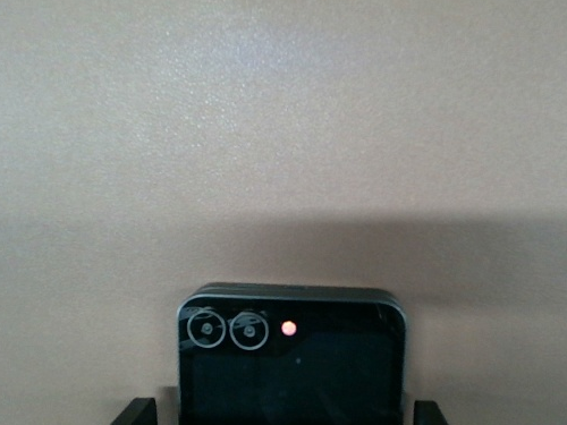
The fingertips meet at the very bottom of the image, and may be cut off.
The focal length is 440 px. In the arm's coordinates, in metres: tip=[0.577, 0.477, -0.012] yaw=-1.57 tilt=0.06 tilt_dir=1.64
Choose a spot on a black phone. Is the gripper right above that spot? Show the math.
Black phone: at (290, 370)
Going straight down, the gripper lands at: (289, 411)
Gap right in the picture ≈ 0.004 m
Gap up in the picture ≈ 0.025 m
Picture right, in the arm's axes = (cos(yaw), sin(yaw)) = (cos(-1.57), sin(-1.57)) = (0.001, -1.000)
Picture up, in the arm's axes = (-sin(yaw), cos(yaw)) = (1.000, 0.001)
Move = gap right × picture right + gap up × picture up = 0.004 × (0.001, -1.000) + 0.025 × (1.000, 0.001) = (0.025, -0.004) m
New position = tip + move = (0.577, 0.477) + (0.025, -0.004) = (0.602, 0.473) m
Distance to move = √(0.025² + (-0.004)²) = 0.025 m
Lined up (within 0.02 m)? 0.025 ≥ 0.02, so no
